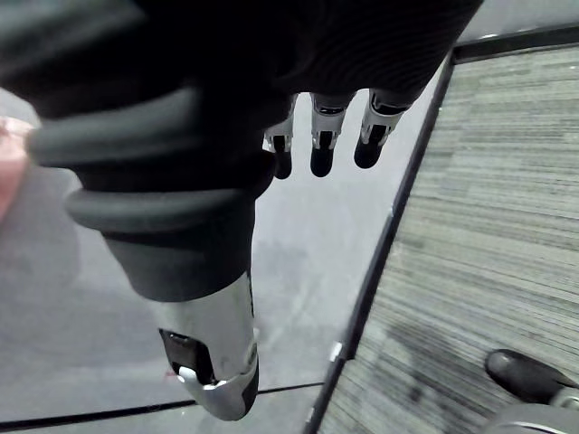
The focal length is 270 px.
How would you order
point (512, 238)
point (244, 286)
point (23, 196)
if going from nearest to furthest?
1. point (244, 286)
2. point (23, 196)
3. point (512, 238)

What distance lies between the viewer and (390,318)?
629mm

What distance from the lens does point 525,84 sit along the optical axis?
0.588m

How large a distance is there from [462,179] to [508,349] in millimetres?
348

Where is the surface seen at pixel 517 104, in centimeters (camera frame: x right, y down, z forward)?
(50.8, -26.3, 58.7)

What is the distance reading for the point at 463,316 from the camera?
54.1cm

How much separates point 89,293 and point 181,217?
27.5 centimetres

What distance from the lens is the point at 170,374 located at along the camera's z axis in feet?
1.121

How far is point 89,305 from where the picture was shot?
0.862 feet

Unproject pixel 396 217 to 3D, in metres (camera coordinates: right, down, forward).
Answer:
(0.283, -0.023, 0.676)

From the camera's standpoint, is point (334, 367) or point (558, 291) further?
point (334, 367)

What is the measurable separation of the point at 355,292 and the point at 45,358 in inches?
21.67

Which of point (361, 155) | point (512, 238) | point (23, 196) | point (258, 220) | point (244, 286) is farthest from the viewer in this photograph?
point (512, 238)

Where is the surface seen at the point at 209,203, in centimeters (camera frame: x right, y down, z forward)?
(-1.3, -0.4, 5.1)

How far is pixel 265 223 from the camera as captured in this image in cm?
39.4

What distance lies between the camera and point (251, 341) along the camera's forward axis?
78 millimetres

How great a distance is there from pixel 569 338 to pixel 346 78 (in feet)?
2.046

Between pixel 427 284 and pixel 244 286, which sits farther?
pixel 427 284

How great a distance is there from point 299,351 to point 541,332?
1.368 feet

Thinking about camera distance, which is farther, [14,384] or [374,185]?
[374,185]

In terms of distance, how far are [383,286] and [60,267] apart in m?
0.617

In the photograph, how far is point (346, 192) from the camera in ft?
1.697

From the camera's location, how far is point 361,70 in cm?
6.3
